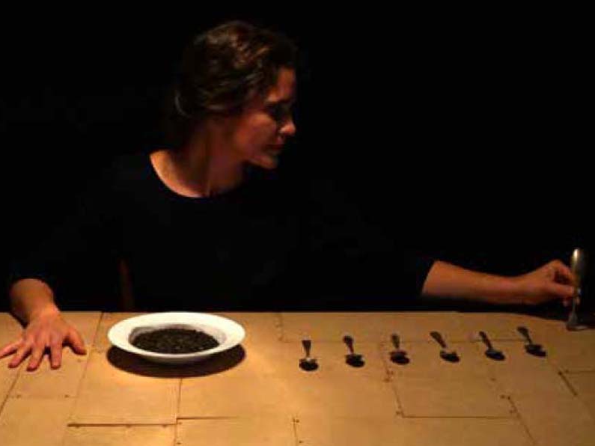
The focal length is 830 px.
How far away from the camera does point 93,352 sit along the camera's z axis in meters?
1.61

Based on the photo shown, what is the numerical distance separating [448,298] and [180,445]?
95 centimetres

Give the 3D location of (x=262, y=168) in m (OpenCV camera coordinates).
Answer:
(-0.09, -0.14, 2.21)

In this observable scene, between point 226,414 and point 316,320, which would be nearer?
point 226,414

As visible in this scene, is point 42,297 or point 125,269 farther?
point 125,269

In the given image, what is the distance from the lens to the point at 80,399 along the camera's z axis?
1417 millimetres

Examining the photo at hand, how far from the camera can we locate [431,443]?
1314 millimetres

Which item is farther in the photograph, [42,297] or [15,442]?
[42,297]

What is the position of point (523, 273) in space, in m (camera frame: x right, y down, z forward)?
(0.77, 0.17, 2.84)

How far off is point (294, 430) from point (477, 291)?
2.63 feet

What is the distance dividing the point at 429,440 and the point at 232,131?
1.02 m

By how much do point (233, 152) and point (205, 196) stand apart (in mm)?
136

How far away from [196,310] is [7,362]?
0.63 metres

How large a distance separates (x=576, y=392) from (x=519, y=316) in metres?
0.39

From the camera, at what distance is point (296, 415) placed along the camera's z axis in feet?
4.54

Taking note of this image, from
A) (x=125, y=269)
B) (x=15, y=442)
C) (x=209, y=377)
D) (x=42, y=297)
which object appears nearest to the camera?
(x=15, y=442)

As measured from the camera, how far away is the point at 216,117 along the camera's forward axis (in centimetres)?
208

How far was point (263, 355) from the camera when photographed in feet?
5.29

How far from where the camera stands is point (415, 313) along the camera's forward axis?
6.21ft

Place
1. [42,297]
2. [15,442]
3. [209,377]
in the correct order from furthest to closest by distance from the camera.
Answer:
[42,297]
[209,377]
[15,442]

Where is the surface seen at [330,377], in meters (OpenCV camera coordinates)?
(0.06, 0.28, 1.53)

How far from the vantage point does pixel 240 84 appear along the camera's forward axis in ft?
6.47

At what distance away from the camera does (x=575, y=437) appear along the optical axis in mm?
1358
